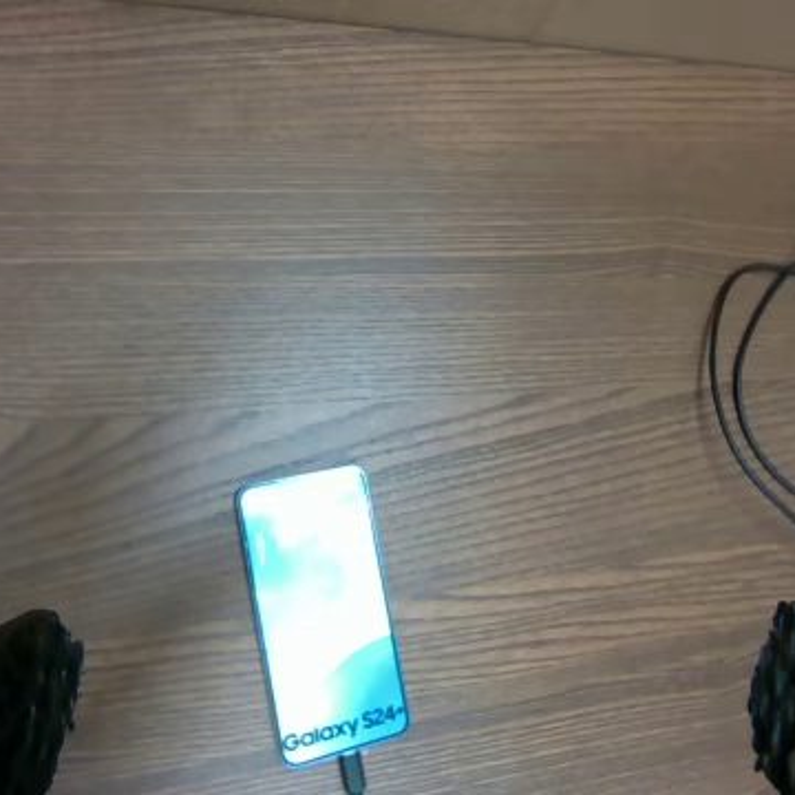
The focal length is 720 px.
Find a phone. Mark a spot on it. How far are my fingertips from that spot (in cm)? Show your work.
Where the fingertips would meet: pixel (418, 653), depth: about 9.5 cm
Phone: pixel (303, 515), depth: about 41.6 cm
Forward = object depth - fingertip depth = 41.6 - 9.5 = 32.1 cm
Right of the fingertips: about -7.0 cm
Down from the fingertips: about 3.4 cm
Total distance = sqrt(forward^2 + right^2 + down^2) = sqrt(32.1^2 + (-7.0)^2 + 3.4^2) = 33.0 cm
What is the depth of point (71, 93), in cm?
41.9
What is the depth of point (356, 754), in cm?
41.1
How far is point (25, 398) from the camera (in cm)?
38.9
